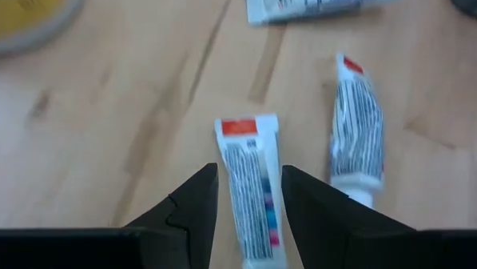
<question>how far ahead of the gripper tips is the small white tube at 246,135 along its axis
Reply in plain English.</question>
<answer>40 mm from the fingertips.</answer>
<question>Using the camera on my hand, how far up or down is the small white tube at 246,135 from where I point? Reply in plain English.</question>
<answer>About 2 mm up.</answer>
